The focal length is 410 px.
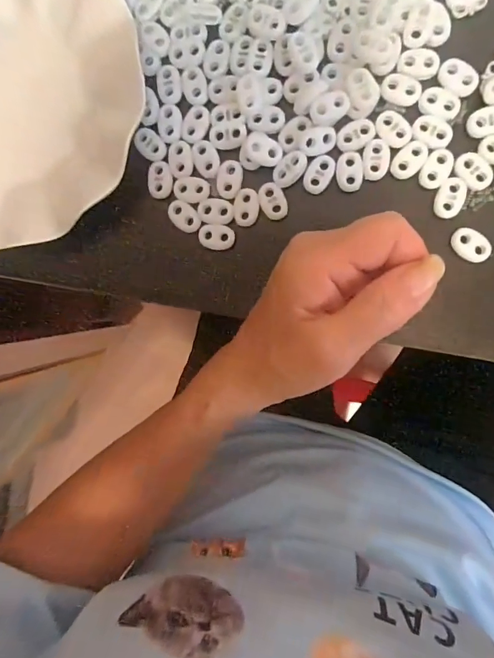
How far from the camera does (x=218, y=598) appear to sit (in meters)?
0.219

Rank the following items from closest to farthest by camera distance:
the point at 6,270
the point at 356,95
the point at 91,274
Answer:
1. the point at 356,95
2. the point at 6,270
3. the point at 91,274

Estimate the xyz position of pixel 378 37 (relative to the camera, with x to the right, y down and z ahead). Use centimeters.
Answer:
(7.2, -16.0, 22.3)

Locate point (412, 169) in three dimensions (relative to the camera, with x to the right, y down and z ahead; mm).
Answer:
(95, -92, 234)

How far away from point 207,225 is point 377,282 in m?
0.119

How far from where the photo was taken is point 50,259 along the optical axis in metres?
0.273

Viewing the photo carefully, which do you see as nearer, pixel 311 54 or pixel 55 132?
pixel 311 54

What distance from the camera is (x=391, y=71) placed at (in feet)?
0.763

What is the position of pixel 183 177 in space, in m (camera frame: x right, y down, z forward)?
(-0.039, -0.094, 0.252)

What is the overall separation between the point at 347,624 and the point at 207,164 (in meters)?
0.271

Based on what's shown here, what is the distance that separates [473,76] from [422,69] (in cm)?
2.7

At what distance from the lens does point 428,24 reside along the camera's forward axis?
0.731 ft

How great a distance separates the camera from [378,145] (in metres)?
0.234

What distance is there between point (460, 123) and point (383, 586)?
276 mm

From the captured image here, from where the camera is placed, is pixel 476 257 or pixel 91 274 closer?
pixel 476 257

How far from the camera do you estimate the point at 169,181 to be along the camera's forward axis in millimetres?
253

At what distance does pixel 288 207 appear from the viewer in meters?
0.245

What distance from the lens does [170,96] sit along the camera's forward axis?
249 mm

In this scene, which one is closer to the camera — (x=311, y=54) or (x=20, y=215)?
(x=311, y=54)

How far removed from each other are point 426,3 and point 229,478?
1.043 feet

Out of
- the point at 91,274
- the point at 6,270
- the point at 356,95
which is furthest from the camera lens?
the point at 91,274

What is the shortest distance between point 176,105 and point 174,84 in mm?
12

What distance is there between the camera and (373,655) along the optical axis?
0.204 m
